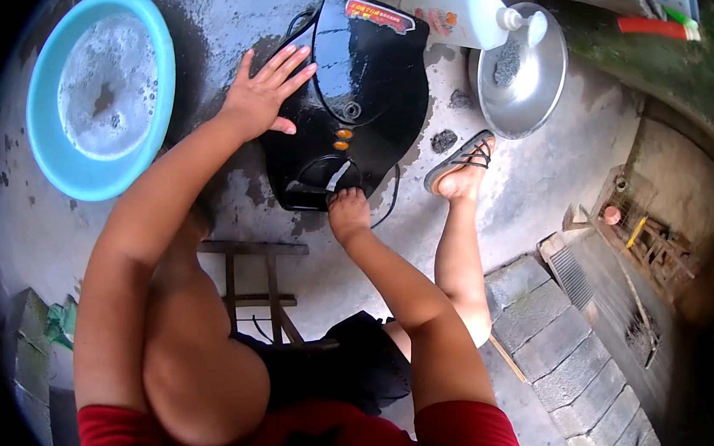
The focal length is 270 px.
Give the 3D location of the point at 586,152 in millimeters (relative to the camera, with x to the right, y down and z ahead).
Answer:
(1168, -375, 941)

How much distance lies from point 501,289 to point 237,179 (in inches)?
46.33

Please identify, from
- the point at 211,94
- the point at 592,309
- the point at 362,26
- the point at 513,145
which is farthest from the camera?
the point at 592,309

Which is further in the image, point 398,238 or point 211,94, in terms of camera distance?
point 398,238

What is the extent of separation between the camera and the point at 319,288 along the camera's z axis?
0.839 metres

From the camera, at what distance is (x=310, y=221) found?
2.164 feet

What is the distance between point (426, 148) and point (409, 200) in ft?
0.525

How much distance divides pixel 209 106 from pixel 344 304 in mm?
770

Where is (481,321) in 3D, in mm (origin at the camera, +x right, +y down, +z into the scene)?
(239, 192, 449)

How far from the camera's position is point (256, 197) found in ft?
1.867

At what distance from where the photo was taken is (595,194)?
49.48 inches

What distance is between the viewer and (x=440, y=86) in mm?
542

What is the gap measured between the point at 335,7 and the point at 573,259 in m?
1.682

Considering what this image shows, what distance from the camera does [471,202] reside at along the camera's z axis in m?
0.620

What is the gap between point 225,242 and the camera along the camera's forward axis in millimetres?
604

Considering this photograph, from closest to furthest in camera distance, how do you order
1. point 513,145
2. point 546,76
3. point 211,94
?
point 211,94 < point 546,76 < point 513,145

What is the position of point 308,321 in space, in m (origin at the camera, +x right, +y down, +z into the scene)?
(-0.185, 0.360, 0.922)

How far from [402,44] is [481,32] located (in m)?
0.130

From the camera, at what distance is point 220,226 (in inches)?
22.27

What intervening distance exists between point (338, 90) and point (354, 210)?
21.1cm

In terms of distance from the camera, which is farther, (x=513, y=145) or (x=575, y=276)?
(x=575, y=276)

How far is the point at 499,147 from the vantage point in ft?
2.361

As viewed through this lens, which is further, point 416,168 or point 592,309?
point 592,309
